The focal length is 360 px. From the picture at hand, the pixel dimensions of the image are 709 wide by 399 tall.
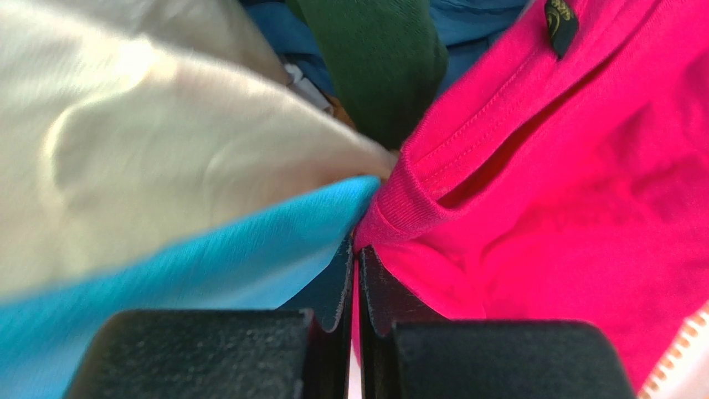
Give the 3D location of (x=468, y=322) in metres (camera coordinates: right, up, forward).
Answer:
(0.010, -0.011, 0.034)

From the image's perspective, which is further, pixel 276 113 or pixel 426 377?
pixel 276 113

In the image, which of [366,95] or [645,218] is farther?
[645,218]

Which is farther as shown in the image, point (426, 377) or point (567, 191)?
point (567, 191)

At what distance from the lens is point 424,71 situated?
6.64 inches

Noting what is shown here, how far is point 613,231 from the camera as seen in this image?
0.785 feet

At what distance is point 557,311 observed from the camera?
0.839 ft

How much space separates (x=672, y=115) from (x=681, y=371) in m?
0.18

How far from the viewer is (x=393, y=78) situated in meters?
0.16

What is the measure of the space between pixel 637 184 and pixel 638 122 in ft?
0.13

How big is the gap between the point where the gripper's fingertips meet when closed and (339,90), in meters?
0.07

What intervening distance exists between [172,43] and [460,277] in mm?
214

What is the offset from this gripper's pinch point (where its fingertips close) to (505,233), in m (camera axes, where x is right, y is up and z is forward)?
(0.105, -0.003, 0.108)

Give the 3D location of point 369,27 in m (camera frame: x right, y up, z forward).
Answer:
(0.003, 0.060, 0.123)

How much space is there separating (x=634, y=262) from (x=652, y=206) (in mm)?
44

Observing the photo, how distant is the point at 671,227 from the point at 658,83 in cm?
9.1

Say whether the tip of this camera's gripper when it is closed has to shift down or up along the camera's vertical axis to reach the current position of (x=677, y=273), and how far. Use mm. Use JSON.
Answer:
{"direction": "down", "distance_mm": 29}

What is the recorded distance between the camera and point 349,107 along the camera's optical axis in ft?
0.58

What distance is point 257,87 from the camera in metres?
0.09

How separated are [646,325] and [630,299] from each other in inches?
0.81

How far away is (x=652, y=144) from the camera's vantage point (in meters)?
0.22

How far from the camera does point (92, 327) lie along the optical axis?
0.295 ft

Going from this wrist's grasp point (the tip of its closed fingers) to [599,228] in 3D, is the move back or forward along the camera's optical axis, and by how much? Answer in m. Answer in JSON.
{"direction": "forward", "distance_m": 0.093}

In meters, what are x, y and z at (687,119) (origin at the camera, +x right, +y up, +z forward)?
(0.196, 0.050, 0.213)

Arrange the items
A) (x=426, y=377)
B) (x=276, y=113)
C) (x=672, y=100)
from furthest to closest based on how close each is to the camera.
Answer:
(x=672, y=100)
(x=276, y=113)
(x=426, y=377)

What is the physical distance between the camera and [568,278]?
0.832 ft

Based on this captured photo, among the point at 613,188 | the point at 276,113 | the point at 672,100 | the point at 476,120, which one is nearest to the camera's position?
the point at 276,113
